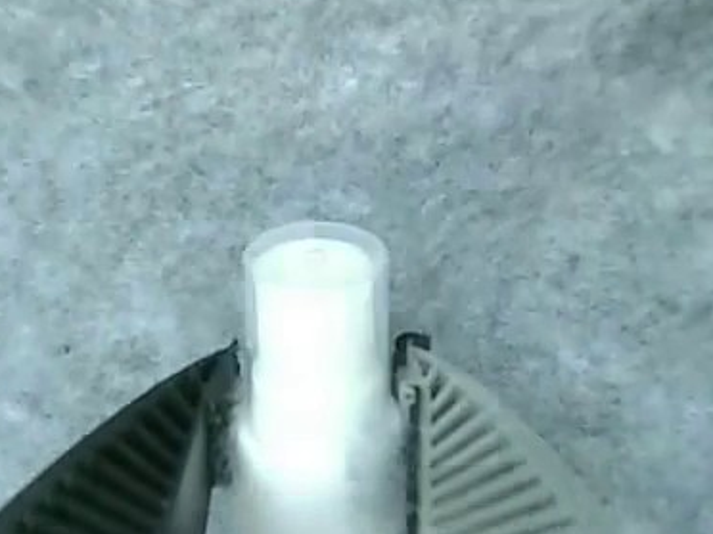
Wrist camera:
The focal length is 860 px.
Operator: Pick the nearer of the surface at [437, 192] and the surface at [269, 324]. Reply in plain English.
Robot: Comparing the surface at [437, 192] with the surface at [269, 324], the nearer to the camera is the surface at [269, 324].
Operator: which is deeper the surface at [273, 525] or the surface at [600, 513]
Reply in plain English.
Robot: Ranking the surface at [273, 525] and the surface at [600, 513] by depth, the farther comes out as the surface at [273, 525].
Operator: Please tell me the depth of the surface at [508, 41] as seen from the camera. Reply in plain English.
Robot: The surface at [508, 41] has a depth from the camera of 4.8 inches.
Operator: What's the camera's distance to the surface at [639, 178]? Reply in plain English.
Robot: In camera coordinates, the surface at [639, 178] has a depth of 5.3 inches.
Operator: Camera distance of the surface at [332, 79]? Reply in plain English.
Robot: The depth of the surface at [332, 79] is 4.9 inches.
